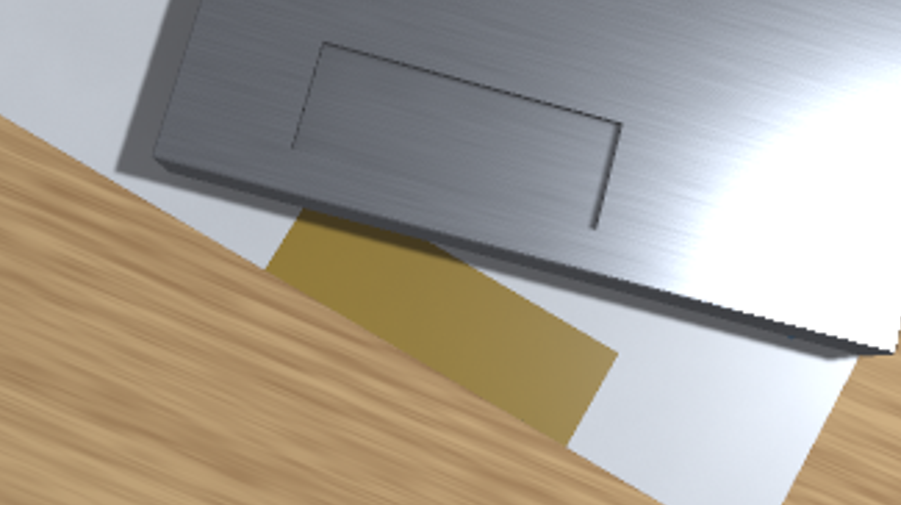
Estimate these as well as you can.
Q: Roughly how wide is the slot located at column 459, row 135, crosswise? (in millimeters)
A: ~26 millimeters
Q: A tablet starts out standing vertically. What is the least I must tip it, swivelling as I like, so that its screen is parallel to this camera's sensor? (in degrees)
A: ~84 degrees
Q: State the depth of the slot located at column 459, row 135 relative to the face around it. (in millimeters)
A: ~3 millimeters
